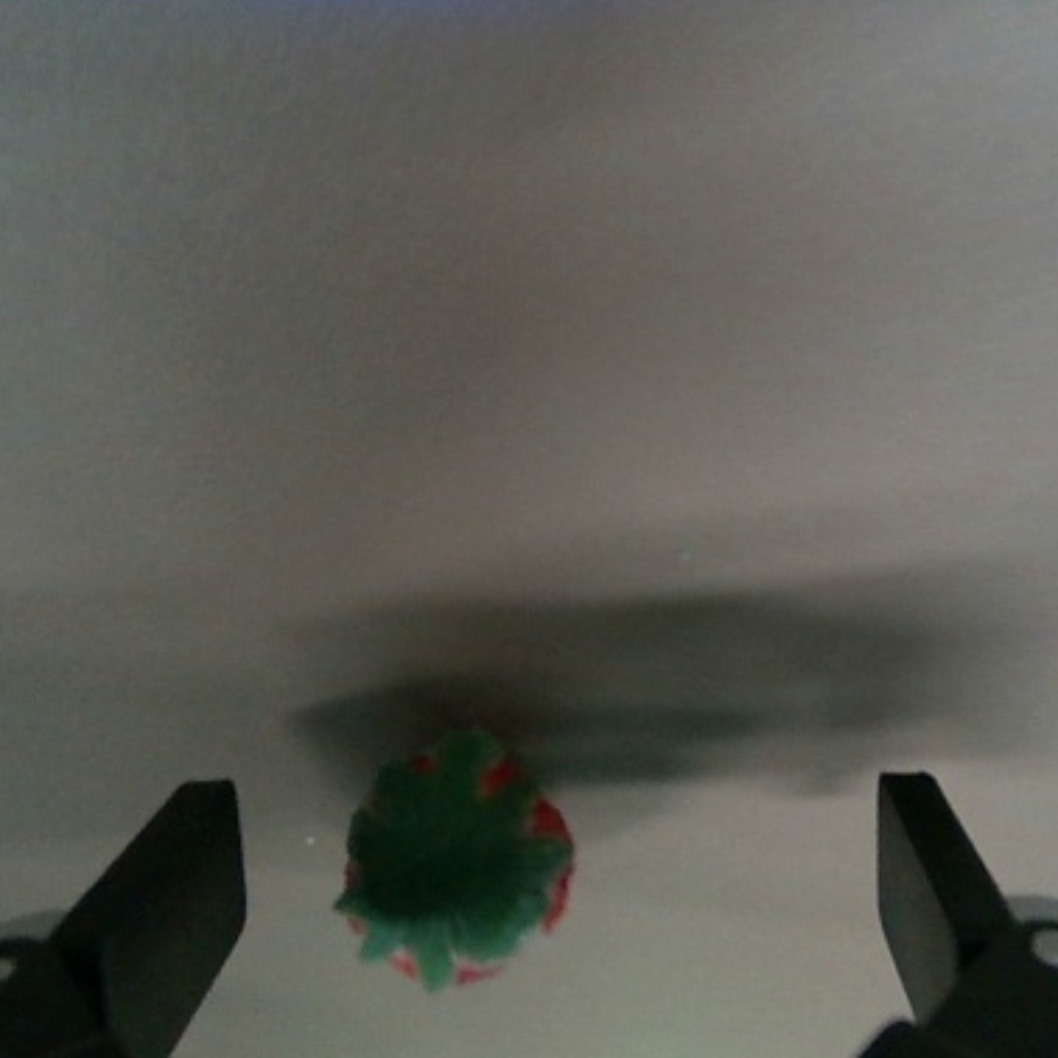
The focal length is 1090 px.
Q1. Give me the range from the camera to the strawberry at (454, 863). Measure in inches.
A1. 5.8

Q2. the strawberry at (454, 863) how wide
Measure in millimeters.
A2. 31

